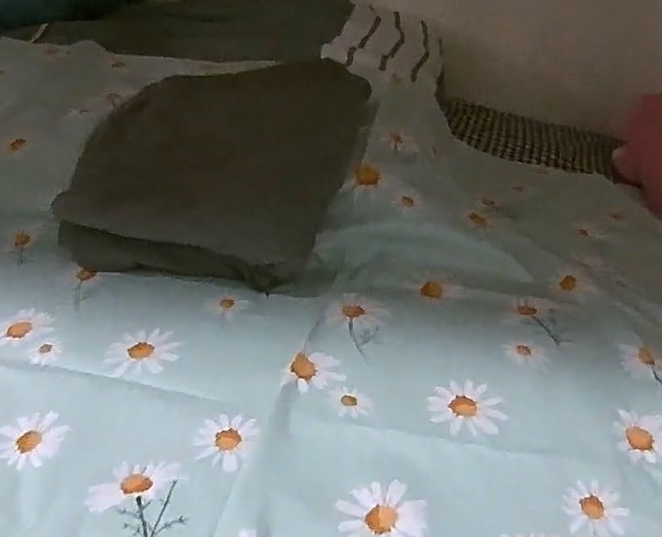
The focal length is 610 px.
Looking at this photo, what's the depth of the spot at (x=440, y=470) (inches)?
17 in
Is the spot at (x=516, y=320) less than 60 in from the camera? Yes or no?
yes
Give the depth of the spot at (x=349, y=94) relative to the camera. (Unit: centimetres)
75 cm
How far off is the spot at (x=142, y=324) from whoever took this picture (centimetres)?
58 cm
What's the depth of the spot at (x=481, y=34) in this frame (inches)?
45 in
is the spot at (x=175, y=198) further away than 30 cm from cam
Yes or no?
yes
